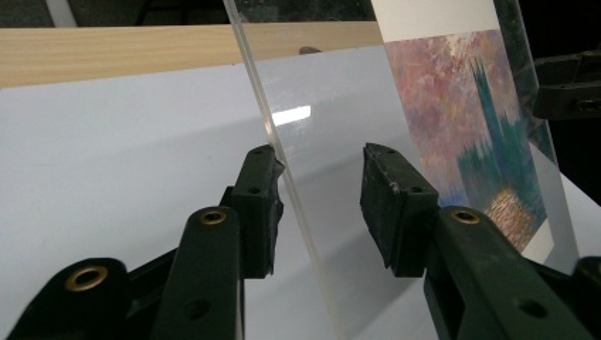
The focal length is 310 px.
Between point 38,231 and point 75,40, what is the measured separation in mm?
220

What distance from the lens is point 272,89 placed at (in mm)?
116

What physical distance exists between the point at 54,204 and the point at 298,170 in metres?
0.181

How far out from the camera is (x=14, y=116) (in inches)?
8.74

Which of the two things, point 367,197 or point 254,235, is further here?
point 367,197

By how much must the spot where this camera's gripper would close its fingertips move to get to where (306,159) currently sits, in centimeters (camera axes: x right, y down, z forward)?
(-0.2, 0.0, 1.2)

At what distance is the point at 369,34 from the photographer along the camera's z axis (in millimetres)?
153

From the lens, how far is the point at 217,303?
5.0 centimetres

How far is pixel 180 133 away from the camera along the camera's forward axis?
265 mm

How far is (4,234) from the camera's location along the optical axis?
181 mm

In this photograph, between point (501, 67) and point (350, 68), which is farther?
point (501, 67)

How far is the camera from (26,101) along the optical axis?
23.2 centimetres

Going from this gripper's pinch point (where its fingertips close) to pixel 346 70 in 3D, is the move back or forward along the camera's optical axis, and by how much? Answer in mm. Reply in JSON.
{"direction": "forward", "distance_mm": 34}

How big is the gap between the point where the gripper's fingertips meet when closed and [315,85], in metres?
0.038

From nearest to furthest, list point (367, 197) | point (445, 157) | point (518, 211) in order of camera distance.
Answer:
point (367, 197) → point (445, 157) → point (518, 211)

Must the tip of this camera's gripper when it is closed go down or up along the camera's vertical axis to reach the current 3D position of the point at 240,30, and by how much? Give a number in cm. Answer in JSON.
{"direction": "up", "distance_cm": 4.6}

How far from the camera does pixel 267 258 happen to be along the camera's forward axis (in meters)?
0.084

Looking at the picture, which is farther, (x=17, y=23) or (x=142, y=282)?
(x=17, y=23)

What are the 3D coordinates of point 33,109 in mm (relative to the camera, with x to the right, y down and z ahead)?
(-201, -46, 230)

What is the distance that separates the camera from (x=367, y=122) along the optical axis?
0.145m

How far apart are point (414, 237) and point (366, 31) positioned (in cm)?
11.1

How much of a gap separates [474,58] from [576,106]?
79 mm

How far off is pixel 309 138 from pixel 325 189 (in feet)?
0.070

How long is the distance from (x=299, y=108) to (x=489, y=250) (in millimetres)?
82

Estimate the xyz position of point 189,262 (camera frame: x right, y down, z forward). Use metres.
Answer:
(-0.021, 0.018, 0.059)

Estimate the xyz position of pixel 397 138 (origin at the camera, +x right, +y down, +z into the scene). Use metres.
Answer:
(0.049, -0.016, 0.155)

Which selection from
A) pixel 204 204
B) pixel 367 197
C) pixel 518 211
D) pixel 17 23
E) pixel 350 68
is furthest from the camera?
pixel 17 23
